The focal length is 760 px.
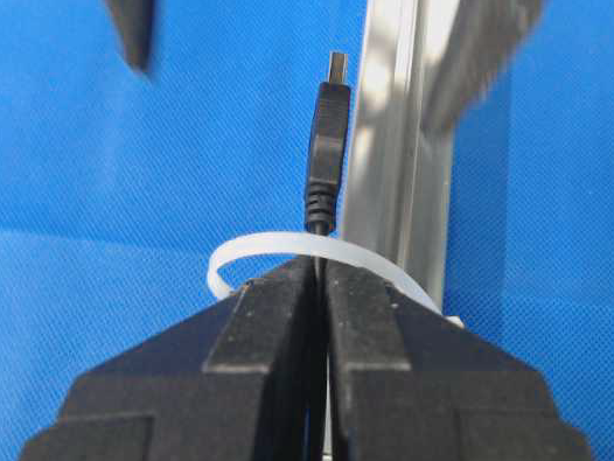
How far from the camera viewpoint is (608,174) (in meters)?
0.249

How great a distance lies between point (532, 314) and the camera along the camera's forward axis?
0.229 meters

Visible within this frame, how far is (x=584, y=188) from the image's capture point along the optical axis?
24.7 centimetres

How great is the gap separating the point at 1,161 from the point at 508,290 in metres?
0.169

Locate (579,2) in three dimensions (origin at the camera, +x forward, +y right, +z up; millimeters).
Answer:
(277, 99, 83)

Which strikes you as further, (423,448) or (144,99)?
(144,99)

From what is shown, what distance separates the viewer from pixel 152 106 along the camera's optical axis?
0.261 m

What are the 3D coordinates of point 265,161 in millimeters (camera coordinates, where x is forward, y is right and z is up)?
(252, -14, 23)

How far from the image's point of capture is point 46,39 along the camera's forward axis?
273mm

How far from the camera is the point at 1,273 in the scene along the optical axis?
0.236 m

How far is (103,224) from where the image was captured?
0.798 feet

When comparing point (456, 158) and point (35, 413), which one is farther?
point (456, 158)

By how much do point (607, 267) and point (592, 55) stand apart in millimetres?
81

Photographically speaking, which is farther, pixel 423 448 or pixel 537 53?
pixel 537 53

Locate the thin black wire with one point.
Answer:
[323, 159]

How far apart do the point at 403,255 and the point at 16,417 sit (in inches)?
4.70

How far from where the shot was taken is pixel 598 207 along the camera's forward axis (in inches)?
9.61

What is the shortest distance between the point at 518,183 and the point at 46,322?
15.5 centimetres
